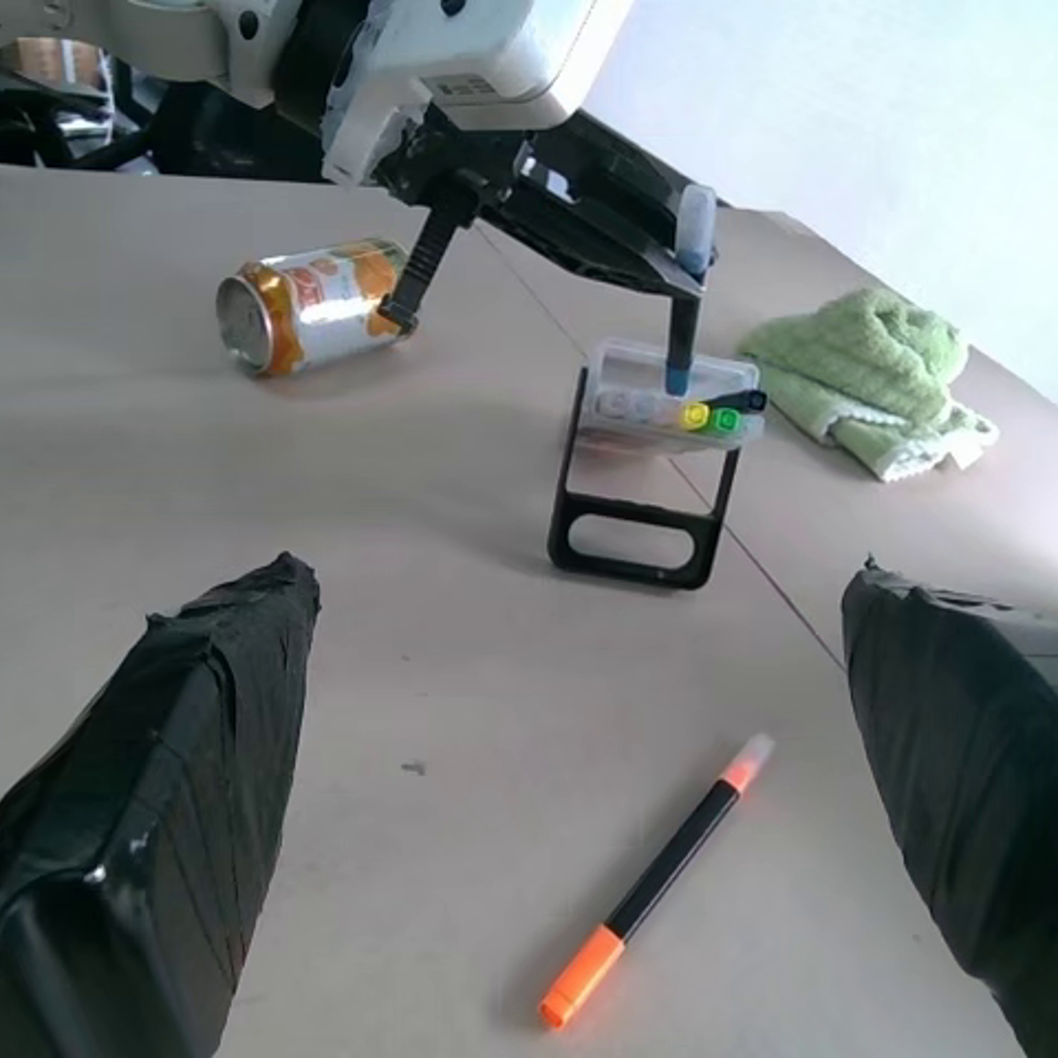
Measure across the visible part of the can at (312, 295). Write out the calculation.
Real size ≈ 5.5 cm
Endpoints: (305, 255), (325, 361)
Apparent size = √((325 − 305)² + (361 − 255)²) = 108 px
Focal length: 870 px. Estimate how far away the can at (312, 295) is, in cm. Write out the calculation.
Distance from the camera = focal length × real size / apparent size = 870 × 5.5 / 108 = 44.3 cm
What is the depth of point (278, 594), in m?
0.090
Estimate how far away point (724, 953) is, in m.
0.264
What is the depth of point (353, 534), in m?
0.382
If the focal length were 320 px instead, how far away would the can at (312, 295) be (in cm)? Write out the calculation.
Distance from the camera = focal length × real size / apparent size = 320 × 5.5 / 108 = 16.3 cm
